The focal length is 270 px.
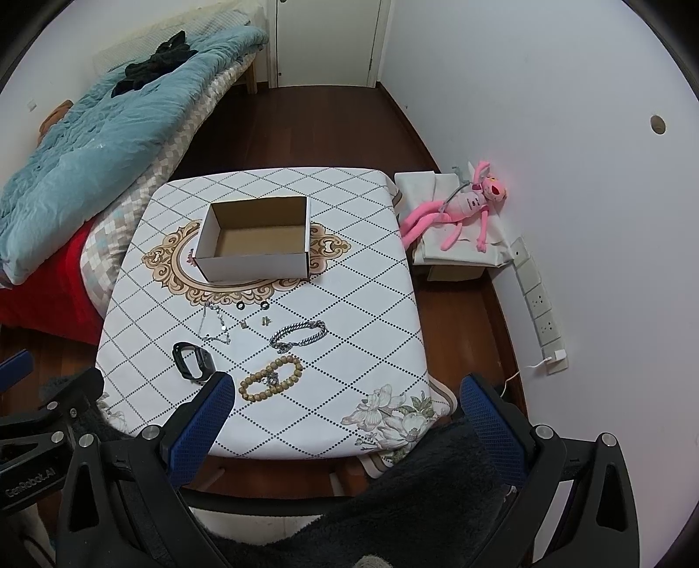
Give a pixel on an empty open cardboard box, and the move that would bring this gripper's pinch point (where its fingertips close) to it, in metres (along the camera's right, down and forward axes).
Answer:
(256, 240), offset (-0.164, -0.138, 0.328)

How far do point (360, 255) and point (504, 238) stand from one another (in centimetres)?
61.7

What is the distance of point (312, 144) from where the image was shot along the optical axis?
1325mm

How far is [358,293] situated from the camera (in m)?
0.432

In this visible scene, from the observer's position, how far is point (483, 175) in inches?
31.57

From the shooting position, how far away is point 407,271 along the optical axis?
46.1 centimetres

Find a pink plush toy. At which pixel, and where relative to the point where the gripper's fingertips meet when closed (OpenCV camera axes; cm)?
(463, 210), offset (40.0, -33.6, 70.3)

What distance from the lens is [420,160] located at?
4.472ft

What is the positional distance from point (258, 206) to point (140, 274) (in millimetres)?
269

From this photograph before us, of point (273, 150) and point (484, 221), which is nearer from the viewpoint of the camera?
point (484, 221)

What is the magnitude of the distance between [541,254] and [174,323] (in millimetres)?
917

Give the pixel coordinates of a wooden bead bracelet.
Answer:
(271, 378)

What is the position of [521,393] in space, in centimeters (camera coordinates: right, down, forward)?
(59.2, 32.6, 73.5)

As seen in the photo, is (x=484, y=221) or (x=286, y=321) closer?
(x=286, y=321)

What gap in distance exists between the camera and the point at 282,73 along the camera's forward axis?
162.7 centimetres

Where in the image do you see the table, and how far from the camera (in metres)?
(376, 315), 0.418 metres

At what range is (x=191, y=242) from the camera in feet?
1.470

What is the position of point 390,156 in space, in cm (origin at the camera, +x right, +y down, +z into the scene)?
(24.0, -78.4, 134.5)

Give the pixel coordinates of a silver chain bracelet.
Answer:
(299, 334)

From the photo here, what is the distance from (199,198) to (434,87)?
1.281 metres

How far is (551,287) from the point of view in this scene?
2.026 feet

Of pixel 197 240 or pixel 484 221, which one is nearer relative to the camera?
pixel 197 240

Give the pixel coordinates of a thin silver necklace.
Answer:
[214, 326]
